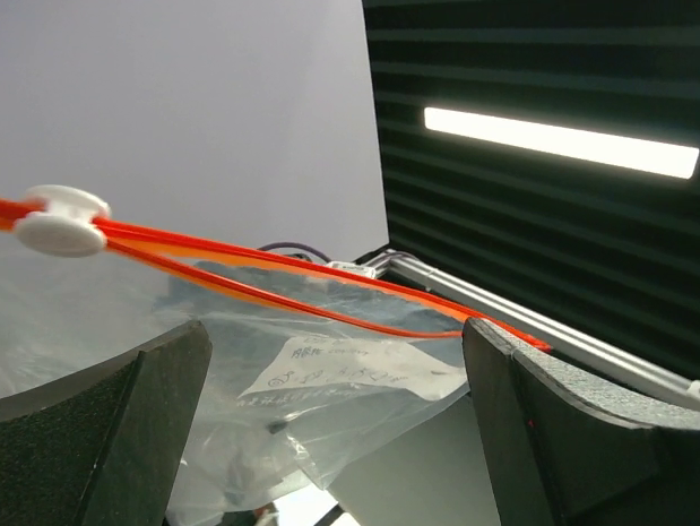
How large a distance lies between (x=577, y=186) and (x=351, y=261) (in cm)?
133.6

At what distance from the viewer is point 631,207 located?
5.576ft

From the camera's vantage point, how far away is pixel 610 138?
143.0 cm

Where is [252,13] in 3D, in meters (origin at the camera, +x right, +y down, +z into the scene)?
(-0.146, -0.375, 0.670)

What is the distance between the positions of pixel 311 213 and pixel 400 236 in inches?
83.06

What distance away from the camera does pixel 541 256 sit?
2.176m

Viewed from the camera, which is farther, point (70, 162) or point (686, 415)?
point (70, 162)

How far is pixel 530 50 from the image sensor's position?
168.1 centimetres

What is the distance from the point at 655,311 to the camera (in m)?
1.824

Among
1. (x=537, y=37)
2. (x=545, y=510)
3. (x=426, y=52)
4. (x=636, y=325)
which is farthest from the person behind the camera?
(x=426, y=52)

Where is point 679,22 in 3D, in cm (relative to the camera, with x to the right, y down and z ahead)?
(97.0, -71.0, 129.8)

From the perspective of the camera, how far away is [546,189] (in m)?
1.963

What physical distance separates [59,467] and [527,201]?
7.300ft

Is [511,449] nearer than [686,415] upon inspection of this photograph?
No

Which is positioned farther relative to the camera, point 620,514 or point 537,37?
point 537,37

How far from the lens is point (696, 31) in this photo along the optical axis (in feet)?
4.179

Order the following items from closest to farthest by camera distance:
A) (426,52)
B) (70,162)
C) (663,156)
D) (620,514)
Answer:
(620,514)
(70,162)
(663,156)
(426,52)

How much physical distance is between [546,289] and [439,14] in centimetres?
137.6

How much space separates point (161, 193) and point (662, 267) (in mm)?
1867

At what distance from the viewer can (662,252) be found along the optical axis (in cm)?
168.8

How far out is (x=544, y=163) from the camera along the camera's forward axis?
6.316ft

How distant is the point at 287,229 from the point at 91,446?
2.509 ft

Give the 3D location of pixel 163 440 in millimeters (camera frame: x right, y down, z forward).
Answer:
(-46, 44, 109)
